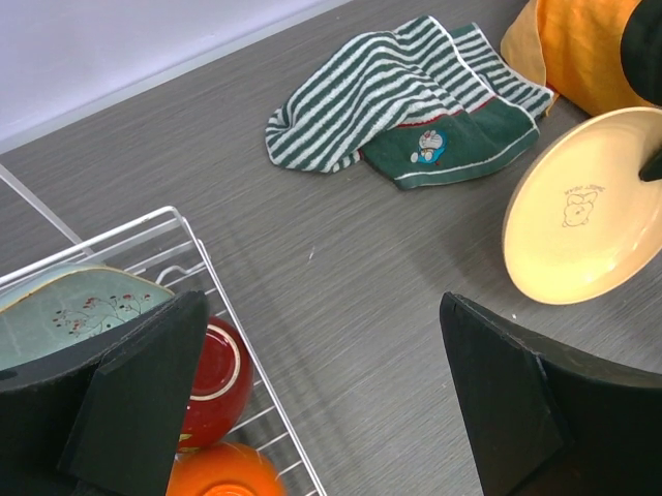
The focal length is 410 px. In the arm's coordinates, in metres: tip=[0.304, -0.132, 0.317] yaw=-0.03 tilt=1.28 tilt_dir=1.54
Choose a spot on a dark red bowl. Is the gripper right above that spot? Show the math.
Dark red bowl: pixel (223, 376)
Going straight down, the gripper lands at: (323, 379)
Error right in the image ≈ -0.076 m
Error up in the image ≈ -0.009 m
Image right, in the arm's axes = (cos(yaw), sin(yaw)) = (cos(-0.03), sin(-0.03)) = (1.000, -0.030)
Image up, in the arm's axes = (-sin(yaw), cos(yaw)) = (0.030, 1.000)
Move = error right * image right + error up * image up = -0.076 * (1.000, -0.030) + (-0.009) * (0.030, 1.000) = (-0.076, -0.007) m
Target = tip + move = (0.304, -0.132) + (-0.076, -0.007) = (0.228, -0.139) m
Length of the move = sqrt((-0.076)^2 + (-0.007)^2) = 0.076 m
Lined up (within 0.02 m)? 0.076 >= 0.02, so no
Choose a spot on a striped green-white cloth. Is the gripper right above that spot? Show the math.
Striped green-white cloth: pixel (410, 82)
Going straight down, the gripper lands at: (323, 379)
Error right in the image ≈ 0.102 m
Error up in the image ≈ 0.335 m
Image right, in the arm's axes = (cos(yaw), sin(yaw)) = (cos(-0.03), sin(-0.03)) = (1.000, -0.030)
Image up, in the arm's axes = (-sin(yaw), cos(yaw)) = (0.030, 1.000)
Move = error right * image right + error up * image up = 0.102 * (1.000, -0.030) + 0.335 * (0.030, 1.000) = (0.112, 0.332) m
Target = tip + move = (0.304, -0.132) + (0.112, 0.332) = (0.416, 0.200) m
Length of the move = sqrt(0.112^2 + 0.332^2) = 0.350 m
Lined up (within 0.02 m)? 0.350 >= 0.02, so no
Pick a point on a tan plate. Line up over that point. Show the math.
Tan plate: pixel (582, 224)
Going straight down, the gripper lands at: (323, 379)
Error right in the image ≈ 0.259 m
Error up in the image ≈ 0.140 m
Image right, in the arm's axes = (cos(yaw), sin(yaw)) = (cos(-0.03), sin(-0.03)) = (1.000, -0.030)
Image up, in the arm's axes = (-sin(yaw), cos(yaw)) = (0.030, 1.000)
Move = error right * image right + error up * image up = 0.259 * (1.000, -0.030) + 0.140 * (0.030, 1.000) = (0.263, 0.132) m
Target = tip + move = (0.304, -0.132) + (0.263, 0.132) = (0.567, 0.000) m
Length of the move = sqrt(0.263^2 + 0.132^2) = 0.294 m
Lined up before moving (within 0.02 m)? 0.294 >= 0.02, so no
